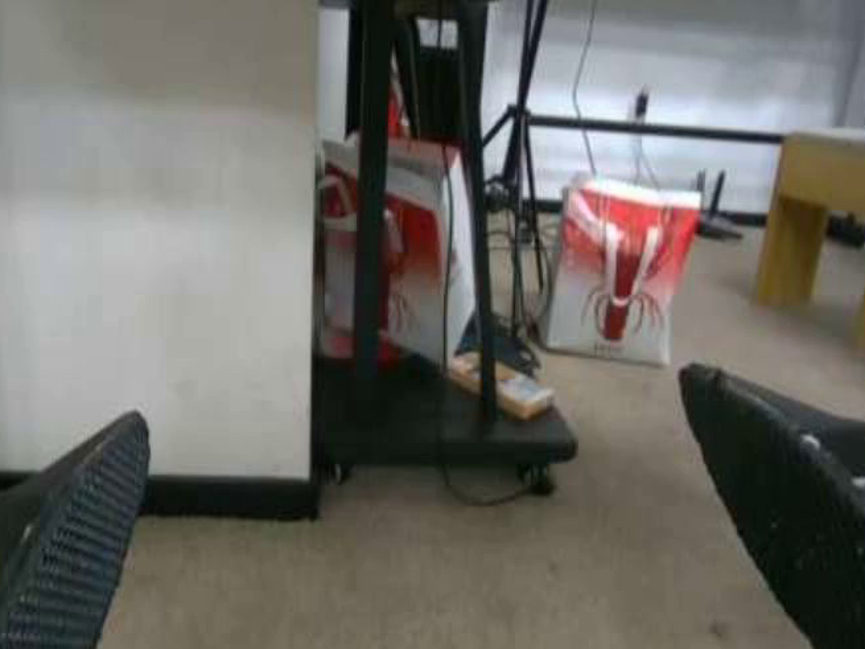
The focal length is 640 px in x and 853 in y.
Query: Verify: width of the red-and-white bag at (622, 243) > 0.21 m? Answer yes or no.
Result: yes
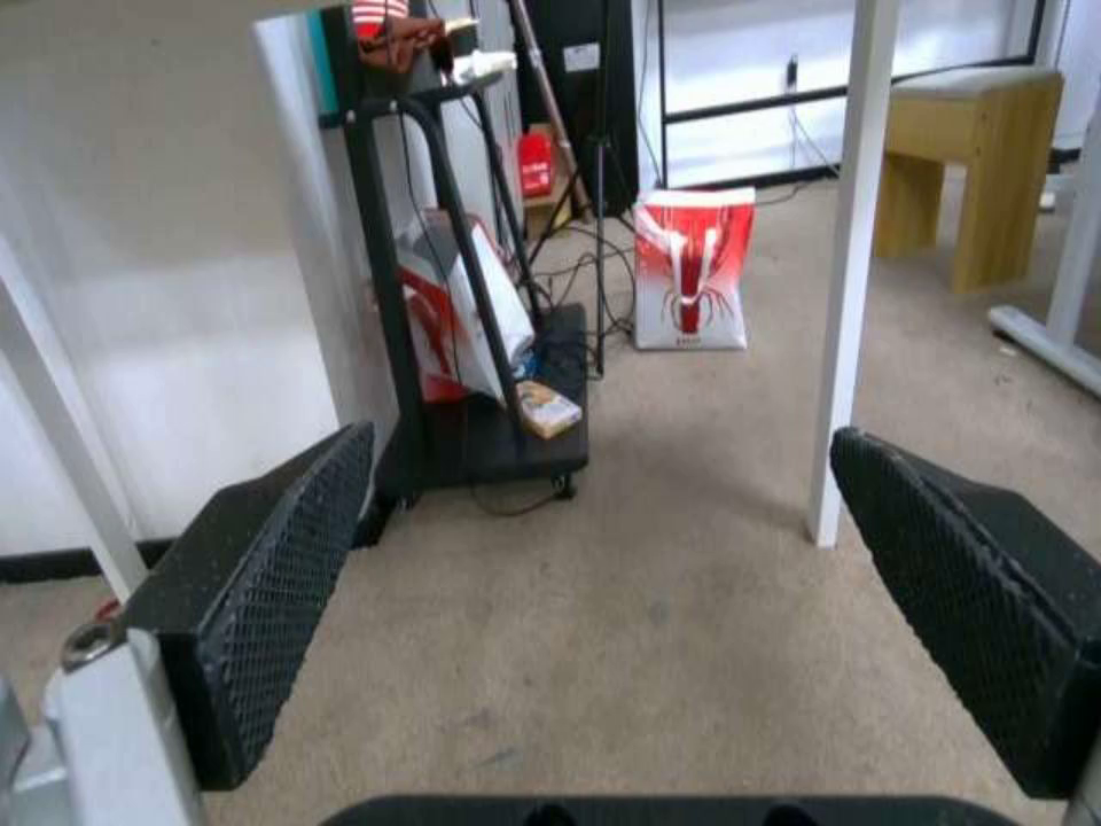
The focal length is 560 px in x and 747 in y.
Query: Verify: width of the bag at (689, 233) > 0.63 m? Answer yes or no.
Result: no
